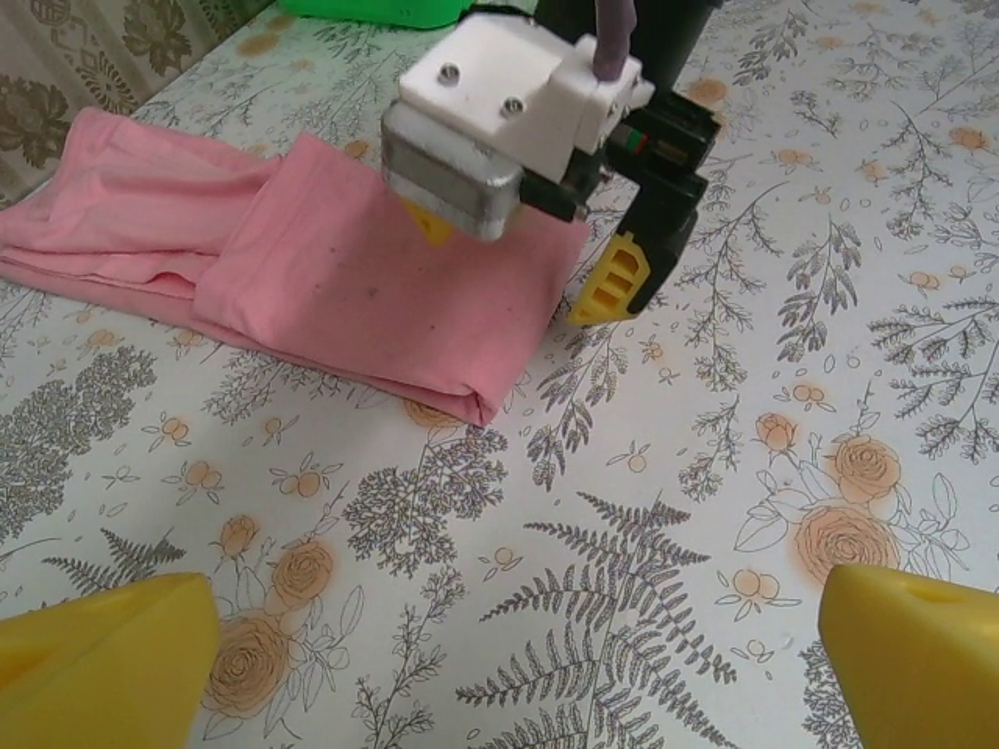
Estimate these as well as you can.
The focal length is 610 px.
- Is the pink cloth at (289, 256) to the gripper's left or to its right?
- Left.
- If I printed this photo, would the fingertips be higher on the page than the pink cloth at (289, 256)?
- No.
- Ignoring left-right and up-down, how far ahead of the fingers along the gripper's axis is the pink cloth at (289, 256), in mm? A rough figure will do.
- 278 millimetres.
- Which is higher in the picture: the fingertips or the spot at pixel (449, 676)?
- The fingertips.
